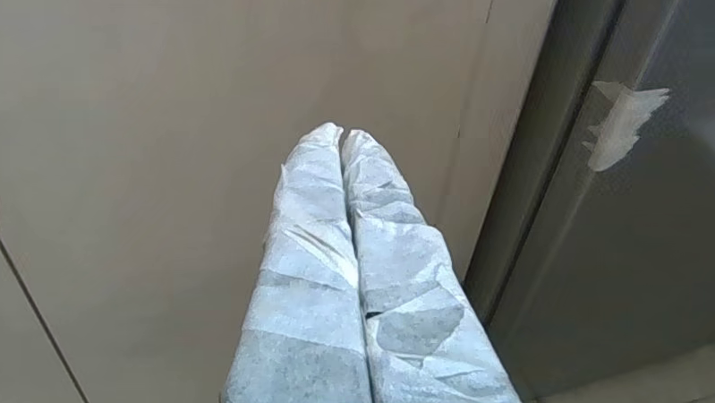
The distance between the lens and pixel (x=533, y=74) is 0.53 m.
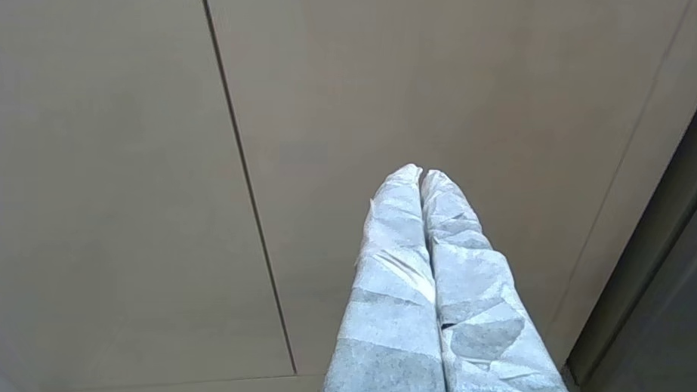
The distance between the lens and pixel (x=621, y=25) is 0.40 m.
